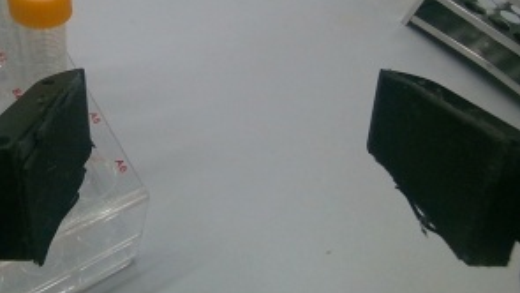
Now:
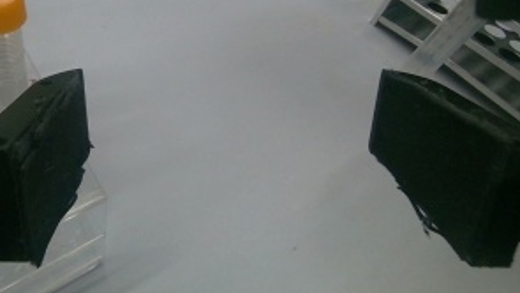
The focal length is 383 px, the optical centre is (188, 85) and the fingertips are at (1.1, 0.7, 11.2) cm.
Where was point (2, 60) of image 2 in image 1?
[42, 55]
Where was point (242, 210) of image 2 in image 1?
[272, 211]
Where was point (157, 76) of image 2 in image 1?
[186, 73]
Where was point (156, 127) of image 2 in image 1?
[186, 125]
